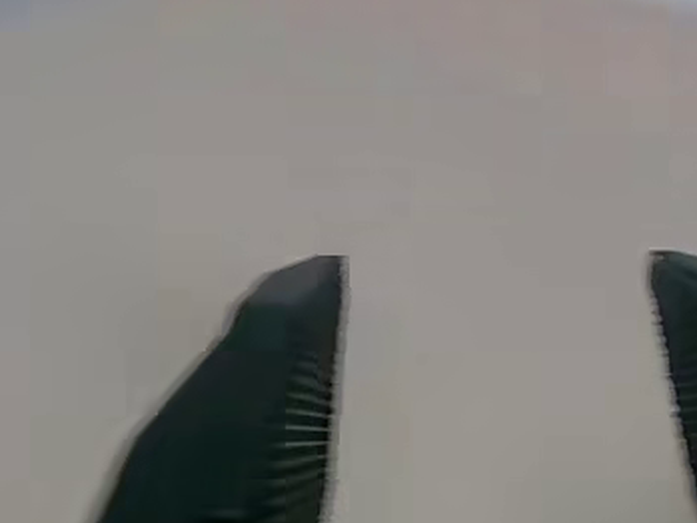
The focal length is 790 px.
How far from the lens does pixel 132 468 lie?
0.07 meters

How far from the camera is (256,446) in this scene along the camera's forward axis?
0.213ft

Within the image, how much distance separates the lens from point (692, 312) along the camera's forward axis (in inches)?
3.41

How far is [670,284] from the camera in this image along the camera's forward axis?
93mm

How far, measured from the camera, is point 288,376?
0.07m

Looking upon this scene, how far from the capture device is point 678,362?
9.1 cm

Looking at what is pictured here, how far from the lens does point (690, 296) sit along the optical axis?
8.7 cm

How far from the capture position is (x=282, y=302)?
0.268 feet
